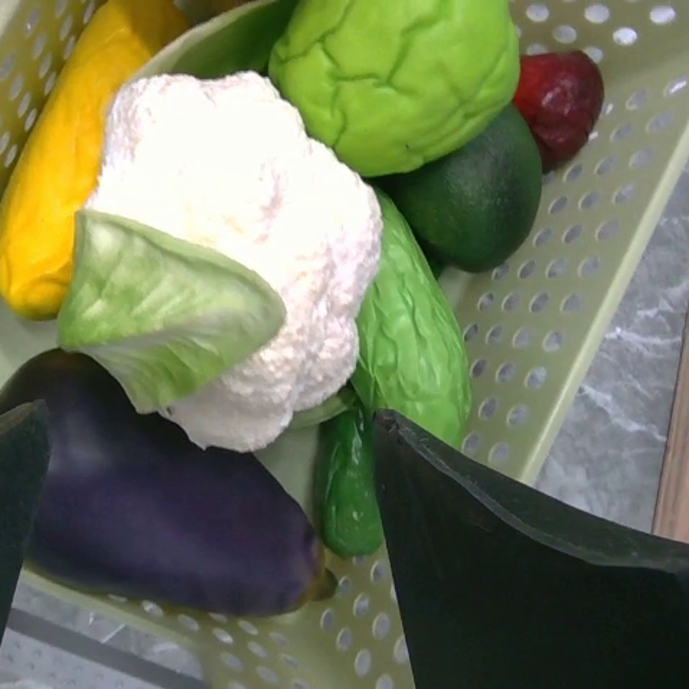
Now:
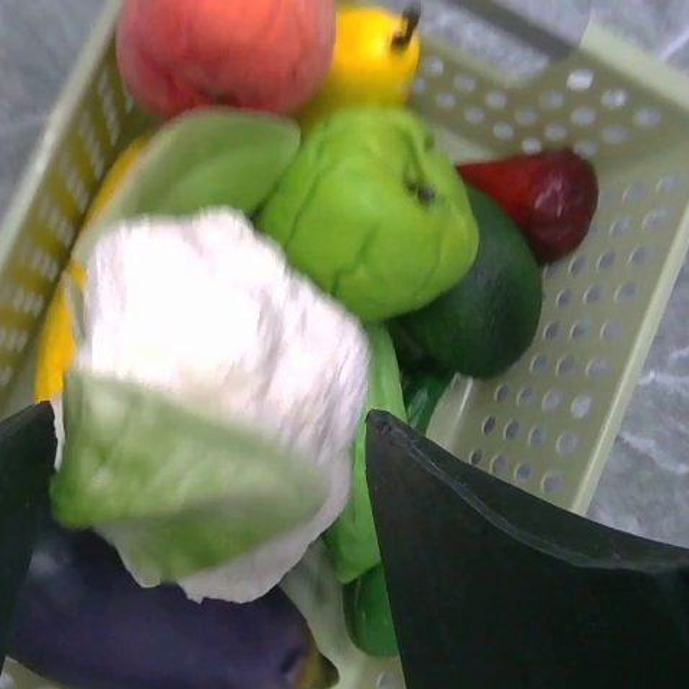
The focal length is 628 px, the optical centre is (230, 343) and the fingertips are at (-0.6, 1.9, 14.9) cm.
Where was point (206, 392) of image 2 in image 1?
[206, 234]
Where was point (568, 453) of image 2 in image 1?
[536, 389]
